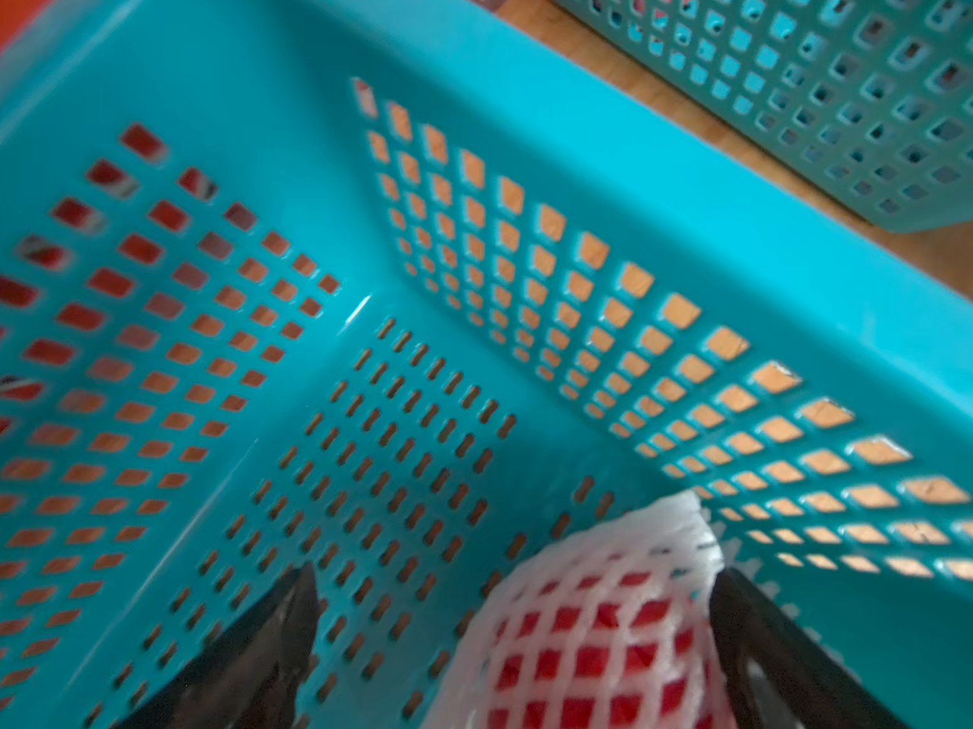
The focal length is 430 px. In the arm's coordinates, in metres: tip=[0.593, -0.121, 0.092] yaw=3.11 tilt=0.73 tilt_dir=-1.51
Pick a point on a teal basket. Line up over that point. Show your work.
Teal basket: at (337, 294)
Going straight down, the gripper lands at: (531, 542)
Gap right in the picture ≈ -0.074 m
Gap up in the picture ≈ 0.088 m
Picture right, in the arm's axes = (cos(yaw), sin(yaw)) = (cos(3.11), sin(3.11)) = (-1.000, 0.032)
Picture up, in the arm's axes = (-sin(yaw), cos(yaw)) = (-0.032, -1.000)
Move = gap right × picture right + gap up × picture up = -0.074 × (-1.000, 0.032) + 0.088 × (-0.032, -1.000) = (0.071, -0.090) m
Target = tip + move = (0.593, -0.121) + (0.071, -0.090) = (0.664, -0.211) m
Length of the move = √(0.071² + (-0.090)²) = 0.115 m
Lined up before the move (within 0.02 m)? 0.115 ≥ 0.02, so no
